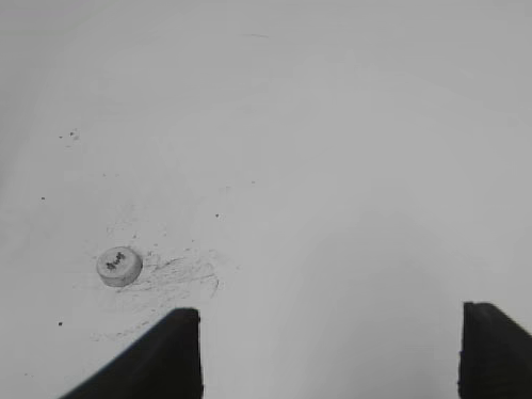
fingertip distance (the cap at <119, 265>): 306mm
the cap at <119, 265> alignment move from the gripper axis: 152mm to the left, 104mm down
